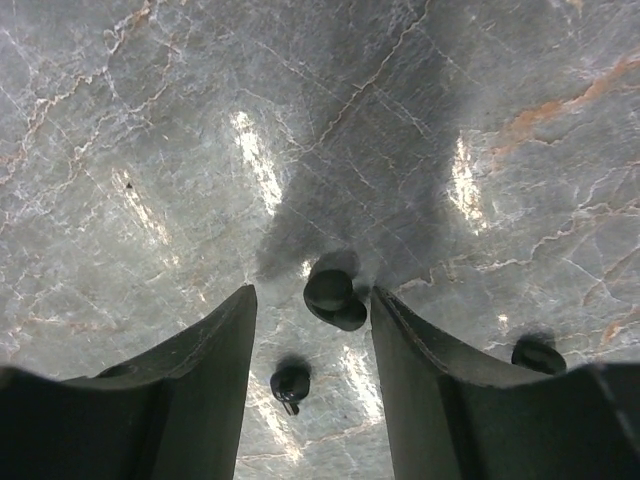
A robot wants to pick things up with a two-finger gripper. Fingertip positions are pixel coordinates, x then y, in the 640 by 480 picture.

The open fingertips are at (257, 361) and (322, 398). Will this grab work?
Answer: Yes

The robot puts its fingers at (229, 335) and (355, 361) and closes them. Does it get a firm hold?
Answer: No

